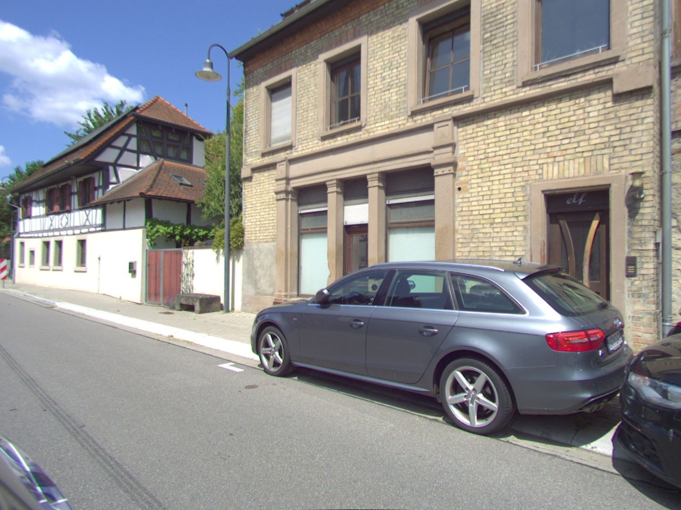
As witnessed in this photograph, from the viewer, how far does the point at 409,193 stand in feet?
27.4

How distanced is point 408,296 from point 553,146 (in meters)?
3.55

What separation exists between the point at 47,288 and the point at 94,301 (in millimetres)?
7751

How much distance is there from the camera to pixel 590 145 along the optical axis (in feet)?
19.2

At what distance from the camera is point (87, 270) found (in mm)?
18781

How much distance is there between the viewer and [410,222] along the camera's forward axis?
8370mm

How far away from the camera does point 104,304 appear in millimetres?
15349

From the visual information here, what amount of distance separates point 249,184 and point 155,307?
6.46 metres

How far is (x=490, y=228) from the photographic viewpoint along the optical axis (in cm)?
686

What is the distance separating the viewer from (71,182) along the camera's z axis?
20684mm

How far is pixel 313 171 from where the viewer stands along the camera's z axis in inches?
394

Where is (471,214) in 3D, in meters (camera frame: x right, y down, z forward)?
(2.23, -0.67, 7.10)

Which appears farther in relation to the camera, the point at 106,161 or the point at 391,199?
the point at 106,161

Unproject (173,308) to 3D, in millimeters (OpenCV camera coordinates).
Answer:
(-5031, 1575, 13171)

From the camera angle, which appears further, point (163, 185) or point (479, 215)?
point (163, 185)

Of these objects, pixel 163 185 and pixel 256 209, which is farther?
pixel 163 185

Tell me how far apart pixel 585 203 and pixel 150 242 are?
14196 millimetres

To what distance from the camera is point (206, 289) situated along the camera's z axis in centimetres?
1295

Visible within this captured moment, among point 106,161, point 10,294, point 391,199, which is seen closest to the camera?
point 391,199

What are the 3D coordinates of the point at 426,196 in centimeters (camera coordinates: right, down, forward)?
(166, -110, 806)

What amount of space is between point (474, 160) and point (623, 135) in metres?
2.19

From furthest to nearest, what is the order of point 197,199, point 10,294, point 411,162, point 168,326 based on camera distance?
1. point 10,294
2. point 197,199
3. point 168,326
4. point 411,162

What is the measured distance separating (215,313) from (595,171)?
9.90m
